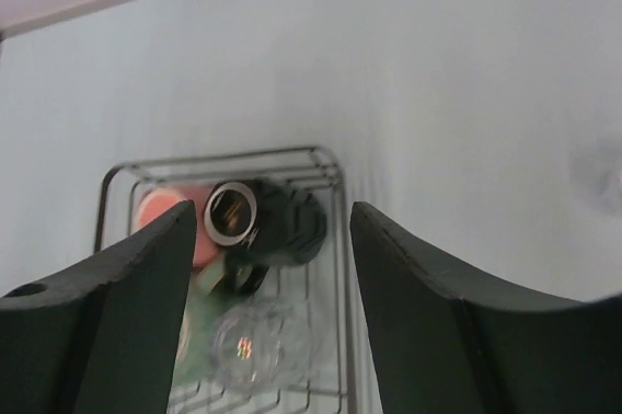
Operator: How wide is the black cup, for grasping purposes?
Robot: 6.9 cm.
